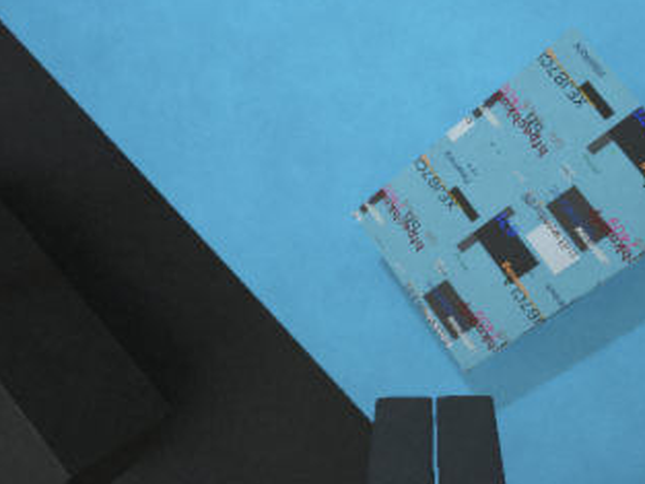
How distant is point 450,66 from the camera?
15.17 inches

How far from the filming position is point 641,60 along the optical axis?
0.319 metres

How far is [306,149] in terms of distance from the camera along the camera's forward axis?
18.19 inches

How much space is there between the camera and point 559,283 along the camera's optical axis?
34.7 centimetres

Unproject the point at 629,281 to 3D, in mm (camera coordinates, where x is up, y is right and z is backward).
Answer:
(-27, 207, -354)

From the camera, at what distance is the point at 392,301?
1.476 ft

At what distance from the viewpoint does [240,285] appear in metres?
1.344

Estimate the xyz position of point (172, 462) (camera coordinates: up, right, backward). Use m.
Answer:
(-0.520, -0.345, -1.557)

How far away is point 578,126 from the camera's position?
319 millimetres

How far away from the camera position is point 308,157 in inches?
18.22
